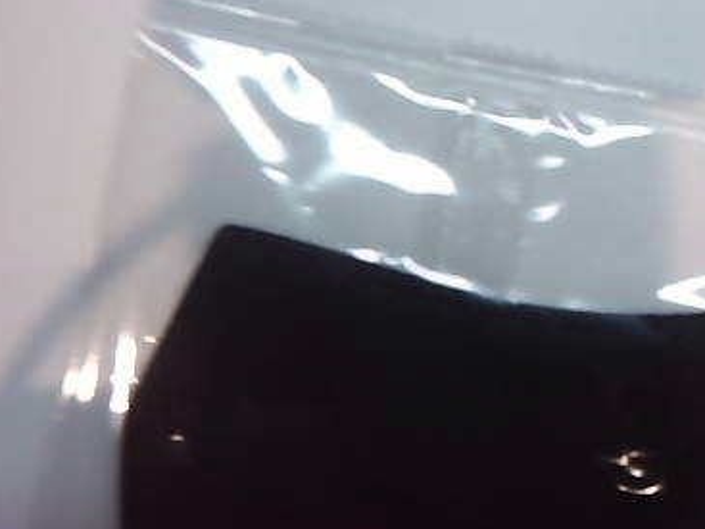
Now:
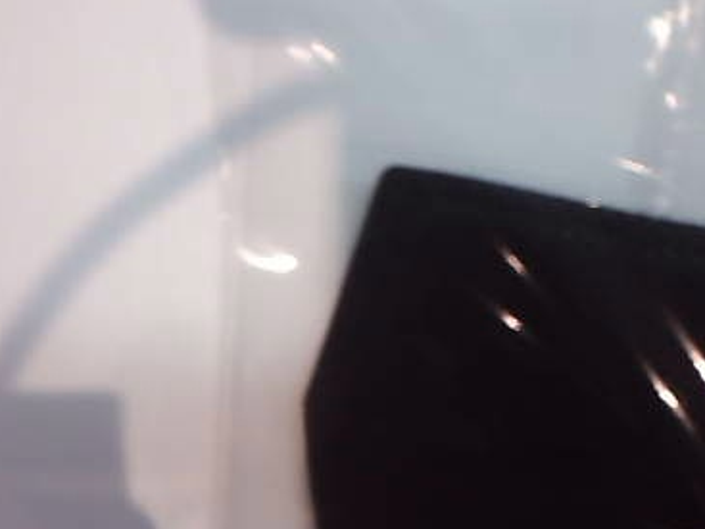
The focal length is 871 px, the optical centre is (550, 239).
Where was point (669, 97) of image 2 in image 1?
[442, 201]
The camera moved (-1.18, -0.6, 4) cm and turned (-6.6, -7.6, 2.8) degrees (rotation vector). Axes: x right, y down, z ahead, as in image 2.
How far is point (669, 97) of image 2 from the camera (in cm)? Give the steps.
Same point in image 1: (442, 201)
Lens distortion: small
With the camera's turn undone = (442, 201) rotated by (6.6, 7.6, -2.8) degrees = (553, 103)
Shift in x = 553 - 669 = -116 px
Pixels from centre = 553 - 550 = 3 px
Depth = (focal length * move right - pixels from centre * move ahead) / shift = (871 * (-1.18) - 3 * 4) / (-116) = (-1027.78 - 12) / (-116) = -1039.78 / (-116) = 9.0 cm
